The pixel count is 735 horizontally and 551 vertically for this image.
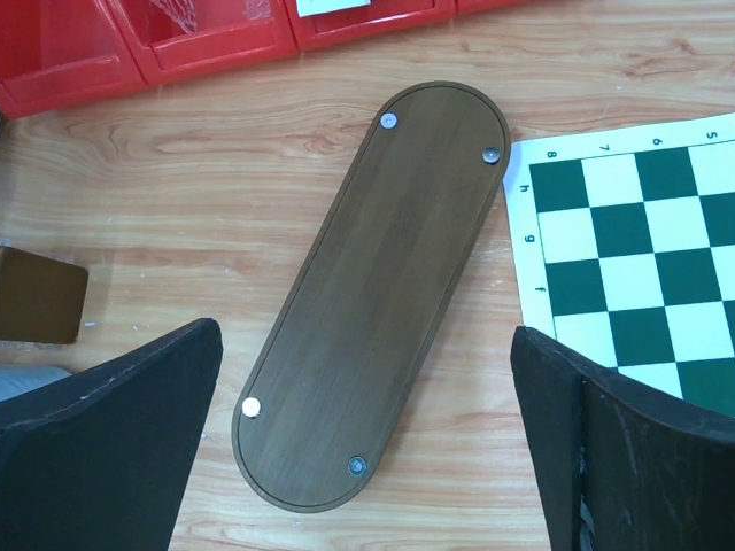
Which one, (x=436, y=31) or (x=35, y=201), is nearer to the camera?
(x=436, y=31)

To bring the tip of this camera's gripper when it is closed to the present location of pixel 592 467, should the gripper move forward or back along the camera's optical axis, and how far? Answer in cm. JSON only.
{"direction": "back", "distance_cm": 6.0}

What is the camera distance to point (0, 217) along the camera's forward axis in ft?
1.358

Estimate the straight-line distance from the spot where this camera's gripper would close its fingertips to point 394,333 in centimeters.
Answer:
17.3

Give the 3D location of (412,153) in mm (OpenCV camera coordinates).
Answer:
(32, -85, 342)

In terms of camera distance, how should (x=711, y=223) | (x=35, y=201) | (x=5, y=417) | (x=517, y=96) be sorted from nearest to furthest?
(x=5, y=417) < (x=711, y=223) < (x=517, y=96) < (x=35, y=201)

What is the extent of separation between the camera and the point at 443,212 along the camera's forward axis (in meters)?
0.331

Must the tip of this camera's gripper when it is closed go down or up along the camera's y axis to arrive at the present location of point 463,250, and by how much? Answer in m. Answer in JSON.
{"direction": "up", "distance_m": 0.033}

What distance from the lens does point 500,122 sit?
33.6 cm

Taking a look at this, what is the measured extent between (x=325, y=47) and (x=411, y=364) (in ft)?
0.861

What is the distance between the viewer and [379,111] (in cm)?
35.1

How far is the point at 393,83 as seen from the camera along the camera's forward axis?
38.3 centimetres

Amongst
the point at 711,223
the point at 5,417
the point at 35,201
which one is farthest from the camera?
the point at 35,201

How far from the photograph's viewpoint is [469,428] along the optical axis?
1.074 ft

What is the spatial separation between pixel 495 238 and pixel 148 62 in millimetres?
290

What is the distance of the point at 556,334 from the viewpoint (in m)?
0.329

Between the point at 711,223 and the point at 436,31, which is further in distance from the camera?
the point at 436,31

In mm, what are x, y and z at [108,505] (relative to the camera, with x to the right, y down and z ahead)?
(-47, 42, 91)

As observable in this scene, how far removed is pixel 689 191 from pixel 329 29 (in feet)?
0.923

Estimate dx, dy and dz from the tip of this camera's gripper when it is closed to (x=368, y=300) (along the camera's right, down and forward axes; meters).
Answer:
(0.002, -0.001, 0.177)

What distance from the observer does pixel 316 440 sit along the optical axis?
1.034 ft

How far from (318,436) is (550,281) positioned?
0.187m

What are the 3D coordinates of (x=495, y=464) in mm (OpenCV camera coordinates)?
(84, 124, 321)

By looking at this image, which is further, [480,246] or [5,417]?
[480,246]

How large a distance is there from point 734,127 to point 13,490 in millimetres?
429

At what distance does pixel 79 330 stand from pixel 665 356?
0.422 m

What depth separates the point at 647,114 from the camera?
0.348m
